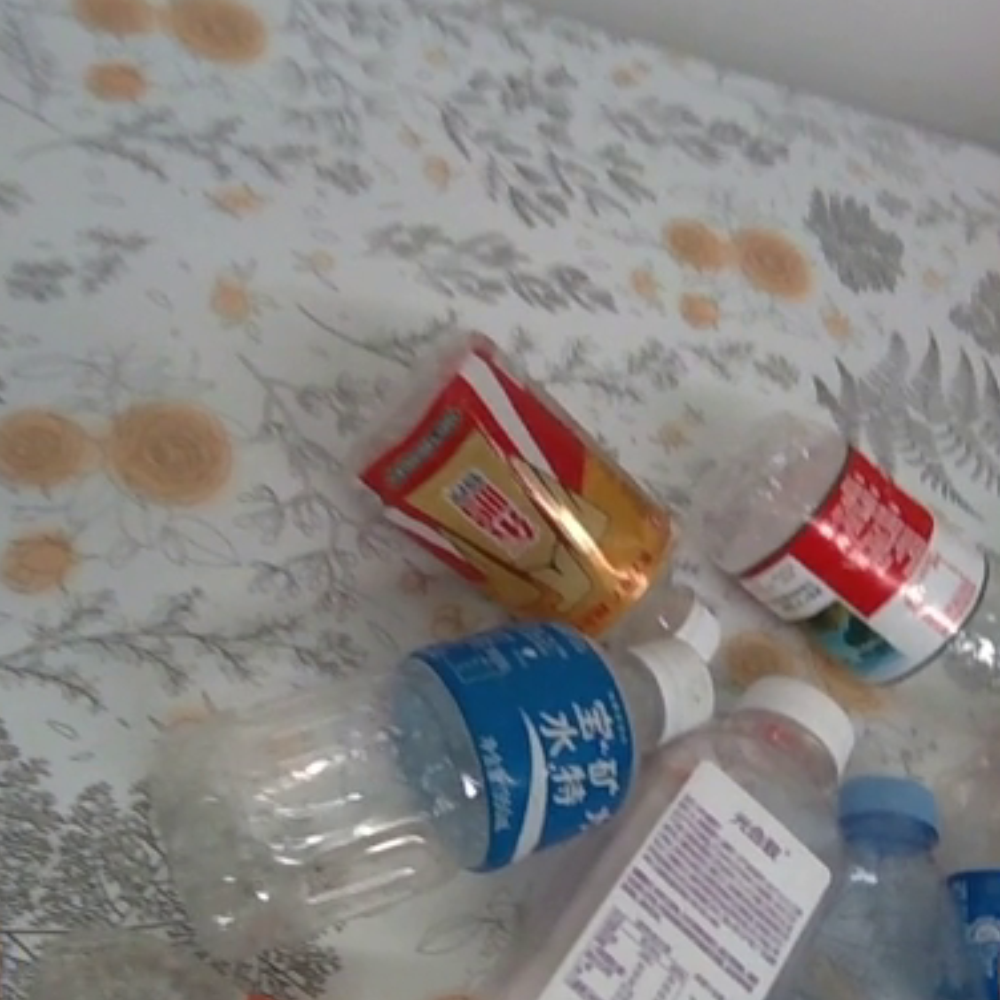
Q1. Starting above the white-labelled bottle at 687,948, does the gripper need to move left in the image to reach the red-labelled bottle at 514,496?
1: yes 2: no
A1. 1

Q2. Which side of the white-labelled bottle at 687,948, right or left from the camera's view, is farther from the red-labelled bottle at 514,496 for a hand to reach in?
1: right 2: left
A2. 1

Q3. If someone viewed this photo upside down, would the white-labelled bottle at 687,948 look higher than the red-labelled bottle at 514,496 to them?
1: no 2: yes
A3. 2

